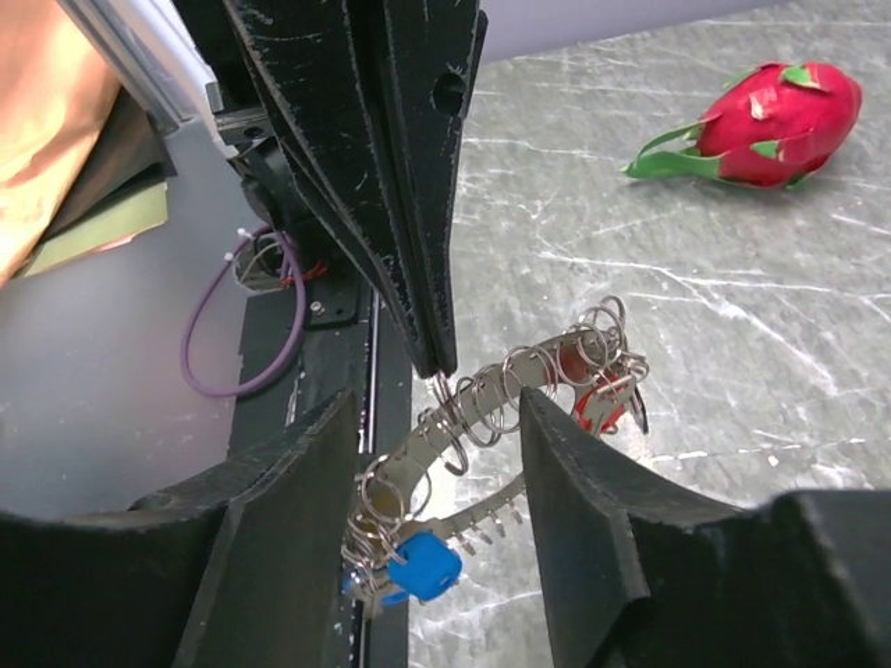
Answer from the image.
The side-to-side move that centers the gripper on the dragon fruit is 257 mm right.
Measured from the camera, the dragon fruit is 418 mm away.
